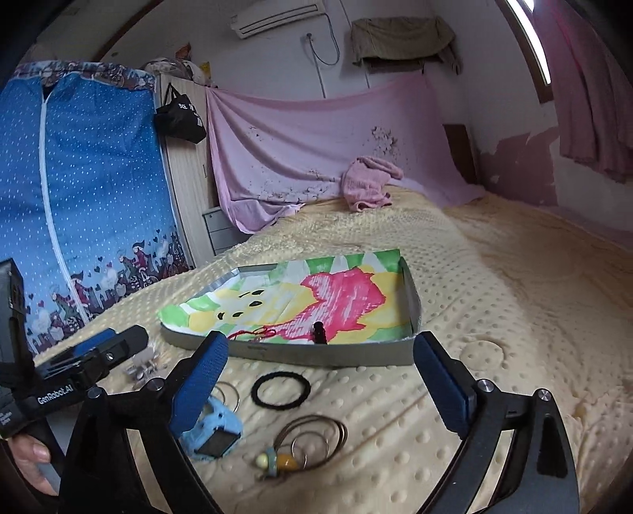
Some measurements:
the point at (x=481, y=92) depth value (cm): 96.4
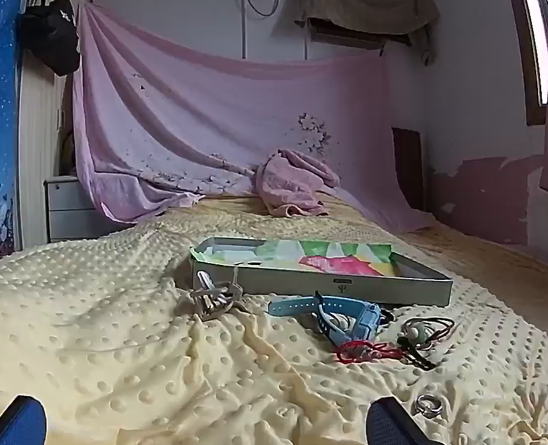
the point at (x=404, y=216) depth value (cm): 173.6
